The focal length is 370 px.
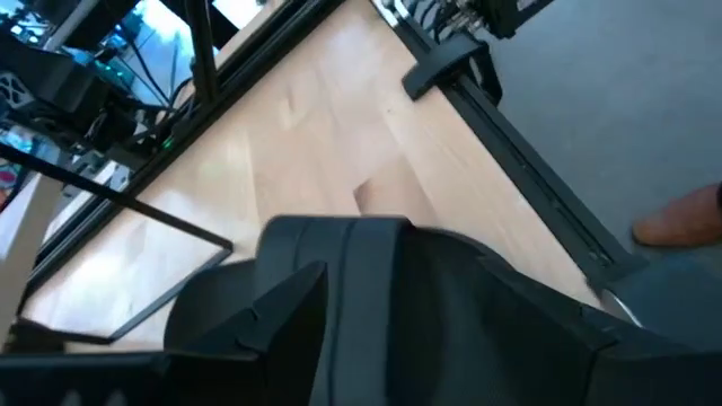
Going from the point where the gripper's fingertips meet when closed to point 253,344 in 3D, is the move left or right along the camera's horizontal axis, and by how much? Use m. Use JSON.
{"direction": "left", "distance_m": 0.028}

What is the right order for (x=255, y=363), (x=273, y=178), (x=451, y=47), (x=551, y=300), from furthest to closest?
(x=273, y=178)
(x=451, y=47)
(x=551, y=300)
(x=255, y=363)

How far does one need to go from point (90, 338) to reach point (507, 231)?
1.491ft

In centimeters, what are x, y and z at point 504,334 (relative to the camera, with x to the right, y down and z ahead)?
(3.3, 3.0, 8.7)

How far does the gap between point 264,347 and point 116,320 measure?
0.459m

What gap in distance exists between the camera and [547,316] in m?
0.070

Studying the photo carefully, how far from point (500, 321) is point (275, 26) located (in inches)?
19.64

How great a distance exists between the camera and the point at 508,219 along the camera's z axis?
0.208 m

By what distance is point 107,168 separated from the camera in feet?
1.939

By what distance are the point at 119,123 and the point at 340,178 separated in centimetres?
34.2

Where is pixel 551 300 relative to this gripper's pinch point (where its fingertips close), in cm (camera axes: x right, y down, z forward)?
(2.9, 0.1, -3.3)

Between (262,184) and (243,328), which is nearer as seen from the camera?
(243,328)

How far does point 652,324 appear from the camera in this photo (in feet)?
0.383

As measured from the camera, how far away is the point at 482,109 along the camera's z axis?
25.4 cm

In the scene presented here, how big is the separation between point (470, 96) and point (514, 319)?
0.217 metres

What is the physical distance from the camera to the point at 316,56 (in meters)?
0.435

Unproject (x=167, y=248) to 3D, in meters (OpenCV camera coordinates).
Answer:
(-0.229, 0.049, 0.423)

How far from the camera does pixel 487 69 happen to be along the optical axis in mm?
275

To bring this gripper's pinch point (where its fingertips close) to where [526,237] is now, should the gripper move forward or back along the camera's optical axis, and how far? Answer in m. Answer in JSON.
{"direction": "forward", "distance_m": 0.088}

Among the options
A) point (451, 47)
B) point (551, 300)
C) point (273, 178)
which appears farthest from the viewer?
point (273, 178)

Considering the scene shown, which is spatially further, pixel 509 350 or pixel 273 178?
pixel 273 178

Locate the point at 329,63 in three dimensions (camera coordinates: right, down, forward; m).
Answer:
(-0.039, -0.162, 0.412)

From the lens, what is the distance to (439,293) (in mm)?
187

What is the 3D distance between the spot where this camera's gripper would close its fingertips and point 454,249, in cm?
9.3

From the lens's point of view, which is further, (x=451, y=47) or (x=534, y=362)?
(x=451, y=47)

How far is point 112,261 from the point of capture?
48.9 centimetres

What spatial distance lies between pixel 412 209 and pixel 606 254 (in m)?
0.118
